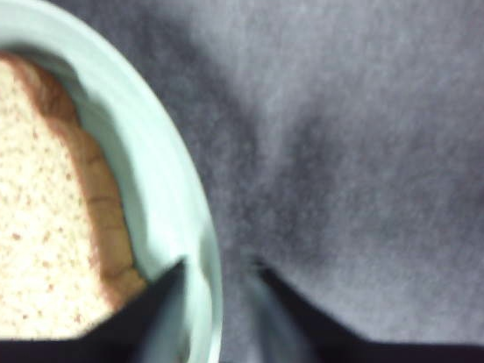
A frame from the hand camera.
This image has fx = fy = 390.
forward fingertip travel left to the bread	1.1 inches
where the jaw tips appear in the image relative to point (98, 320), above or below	above
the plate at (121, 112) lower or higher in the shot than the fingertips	higher
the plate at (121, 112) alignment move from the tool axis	1.5 inches to the left, then 1.8 inches up
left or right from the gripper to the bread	left
